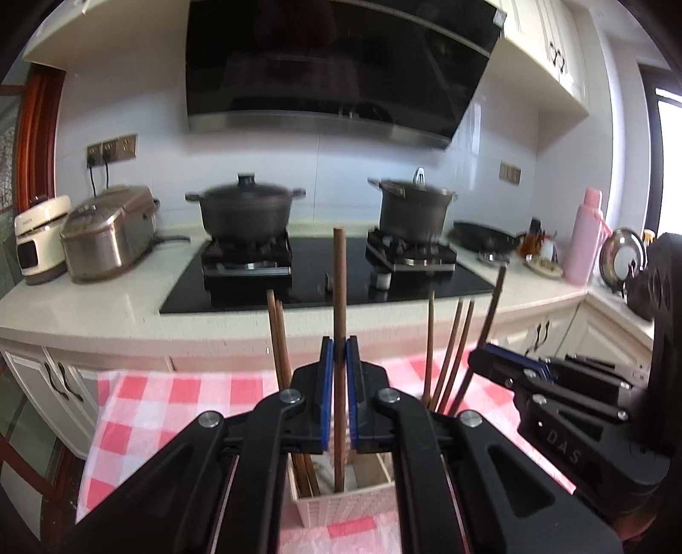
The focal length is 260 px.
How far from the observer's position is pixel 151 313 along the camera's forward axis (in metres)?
0.401

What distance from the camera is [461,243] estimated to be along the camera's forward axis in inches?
39.74

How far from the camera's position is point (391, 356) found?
0.497 m

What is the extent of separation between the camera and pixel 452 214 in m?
1.085

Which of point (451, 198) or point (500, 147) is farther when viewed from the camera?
point (500, 147)

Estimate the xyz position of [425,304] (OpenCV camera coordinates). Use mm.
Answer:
(177, 50, 523)

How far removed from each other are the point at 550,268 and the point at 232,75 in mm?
1256

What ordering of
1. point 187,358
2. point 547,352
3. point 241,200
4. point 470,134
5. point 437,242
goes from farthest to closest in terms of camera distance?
point 470,134 → point 547,352 → point 437,242 → point 241,200 → point 187,358

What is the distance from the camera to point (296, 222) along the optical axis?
93.3 centimetres

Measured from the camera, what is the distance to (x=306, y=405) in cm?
7.8

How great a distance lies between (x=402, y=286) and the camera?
23.16 inches

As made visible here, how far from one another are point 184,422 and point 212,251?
375mm

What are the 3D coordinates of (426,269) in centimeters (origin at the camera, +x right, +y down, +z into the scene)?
(23.6, -3.1, 69.0)

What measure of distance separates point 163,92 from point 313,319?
3.052ft

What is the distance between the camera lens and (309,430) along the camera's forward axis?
0.067m

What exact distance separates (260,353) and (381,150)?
32.65 inches

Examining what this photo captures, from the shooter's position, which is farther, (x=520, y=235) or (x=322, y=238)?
(x=520, y=235)
